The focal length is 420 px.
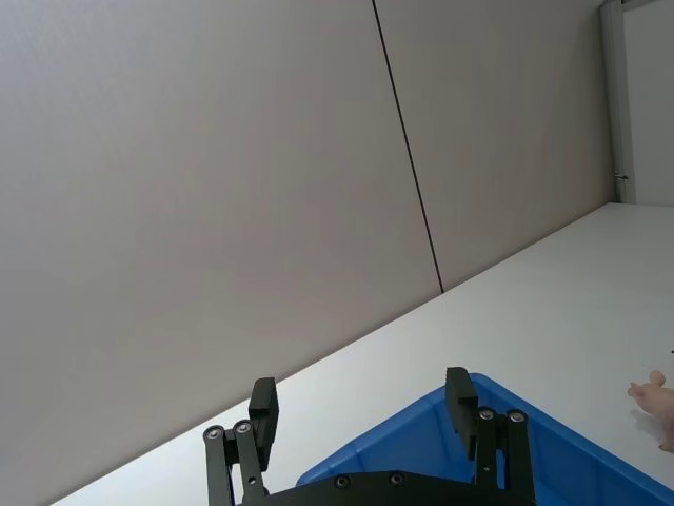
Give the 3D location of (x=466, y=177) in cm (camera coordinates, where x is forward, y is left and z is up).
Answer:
(64.1, -19.7, 10.7)

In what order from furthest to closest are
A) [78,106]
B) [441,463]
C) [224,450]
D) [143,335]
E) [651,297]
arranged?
[651,297]
[143,335]
[78,106]
[441,463]
[224,450]

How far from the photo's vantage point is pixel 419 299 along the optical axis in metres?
0.64

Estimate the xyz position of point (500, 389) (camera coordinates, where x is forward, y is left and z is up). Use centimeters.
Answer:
(32.5, -12.7, -11.2)

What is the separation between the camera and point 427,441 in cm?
32.8

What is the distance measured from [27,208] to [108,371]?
18.9 centimetres

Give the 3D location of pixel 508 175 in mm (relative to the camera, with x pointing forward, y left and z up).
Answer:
(676, -277, 116)

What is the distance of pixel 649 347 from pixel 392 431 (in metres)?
0.30

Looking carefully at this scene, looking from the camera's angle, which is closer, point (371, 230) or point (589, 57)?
point (371, 230)

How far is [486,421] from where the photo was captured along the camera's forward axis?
14.8cm

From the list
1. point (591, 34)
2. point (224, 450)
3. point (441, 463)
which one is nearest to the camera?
point (224, 450)

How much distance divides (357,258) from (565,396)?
0.29m

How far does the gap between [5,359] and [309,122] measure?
0.41 meters

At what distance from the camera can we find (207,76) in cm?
46.1

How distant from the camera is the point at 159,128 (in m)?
0.45

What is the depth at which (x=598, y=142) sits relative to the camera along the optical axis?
74.5 cm

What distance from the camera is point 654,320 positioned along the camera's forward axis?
0.45m

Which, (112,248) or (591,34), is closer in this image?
(112,248)

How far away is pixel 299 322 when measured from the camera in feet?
1.81

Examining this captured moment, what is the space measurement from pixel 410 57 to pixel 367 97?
88 mm

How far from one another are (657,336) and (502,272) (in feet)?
0.81

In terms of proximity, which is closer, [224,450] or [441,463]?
[224,450]

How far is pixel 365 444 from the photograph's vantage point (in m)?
0.30
